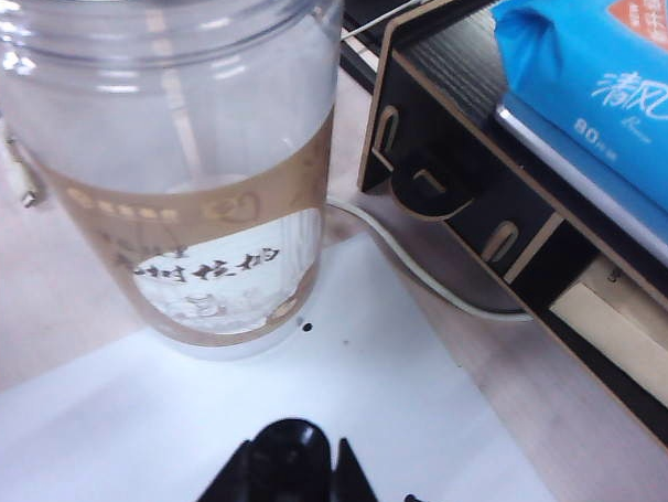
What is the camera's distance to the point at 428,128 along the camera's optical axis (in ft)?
0.770

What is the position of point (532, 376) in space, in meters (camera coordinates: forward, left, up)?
(0.271, -0.108, -0.068)

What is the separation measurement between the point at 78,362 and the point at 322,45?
0.209 metres

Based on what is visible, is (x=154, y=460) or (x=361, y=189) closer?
(x=154, y=460)

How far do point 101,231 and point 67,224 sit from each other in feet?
0.520

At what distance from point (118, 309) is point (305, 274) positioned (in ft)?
0.374

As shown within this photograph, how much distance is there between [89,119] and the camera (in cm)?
11.3

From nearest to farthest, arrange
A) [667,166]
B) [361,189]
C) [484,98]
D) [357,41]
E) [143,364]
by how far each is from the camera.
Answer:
[667,166] < [484,98] < [143,364] < [361,189] < [357,41]

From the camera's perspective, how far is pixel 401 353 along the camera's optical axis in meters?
0.272

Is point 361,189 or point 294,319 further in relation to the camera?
point 361,189

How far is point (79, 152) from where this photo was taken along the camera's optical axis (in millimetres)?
124

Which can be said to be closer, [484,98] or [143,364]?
[484,98]

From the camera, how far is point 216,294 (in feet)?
0.623

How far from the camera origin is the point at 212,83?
4.37 inches

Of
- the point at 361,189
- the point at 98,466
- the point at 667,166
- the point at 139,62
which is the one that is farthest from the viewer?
the point at 361,189

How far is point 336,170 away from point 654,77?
0.654 feet

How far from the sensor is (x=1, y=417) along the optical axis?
241mm

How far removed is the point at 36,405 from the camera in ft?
0.802

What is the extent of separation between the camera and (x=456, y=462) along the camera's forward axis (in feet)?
0.809

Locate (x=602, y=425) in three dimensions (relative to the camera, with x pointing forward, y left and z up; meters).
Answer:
(0.261, -0.141, -0.091)

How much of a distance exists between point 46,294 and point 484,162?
0.233m

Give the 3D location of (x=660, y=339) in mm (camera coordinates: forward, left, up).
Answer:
(205, -135, -37)

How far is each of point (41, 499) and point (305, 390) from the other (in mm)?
126
